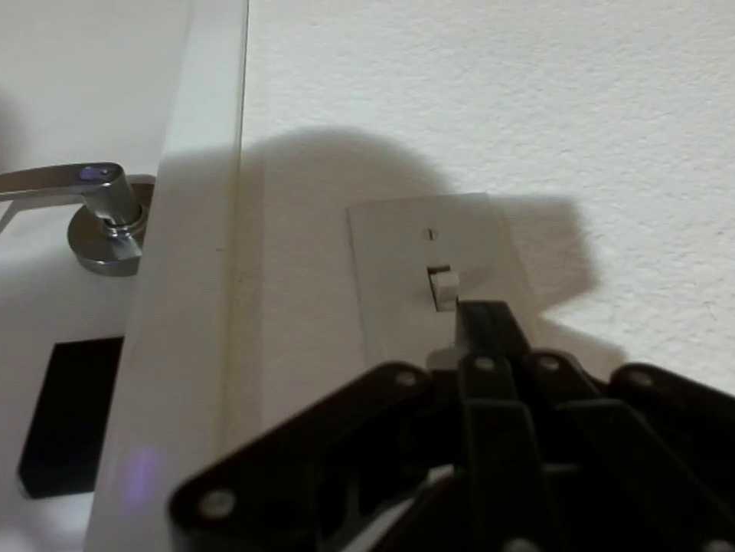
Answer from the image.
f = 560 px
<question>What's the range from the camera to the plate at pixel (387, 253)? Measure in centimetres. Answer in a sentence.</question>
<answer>Measured from the camera, the plate at pixel (387, 253) is 24.7 centimetres away.</answer>
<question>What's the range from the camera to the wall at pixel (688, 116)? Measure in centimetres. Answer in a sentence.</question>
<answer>Measured from the camera, the wall at pixel (688, 116) is 31.9 centimetres away.</answer>
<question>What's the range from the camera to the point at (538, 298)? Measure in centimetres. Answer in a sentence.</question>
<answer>Measured from the camera, the point at (538, 298) is 23.8 centimetres away.</answer>
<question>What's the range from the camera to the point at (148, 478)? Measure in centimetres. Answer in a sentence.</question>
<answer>Measured from the camera, the point at (148, 478) is 17.9 centimetres away.</answer>
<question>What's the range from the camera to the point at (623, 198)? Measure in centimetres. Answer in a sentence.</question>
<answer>Measured from the camera, the point at (623, 198) is 27.8 centimetres away.</answer>
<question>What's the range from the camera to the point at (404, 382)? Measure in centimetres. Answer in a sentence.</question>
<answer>Measured from the camera, the point at (404, 382) is 11.7 centimetres away.</answer>
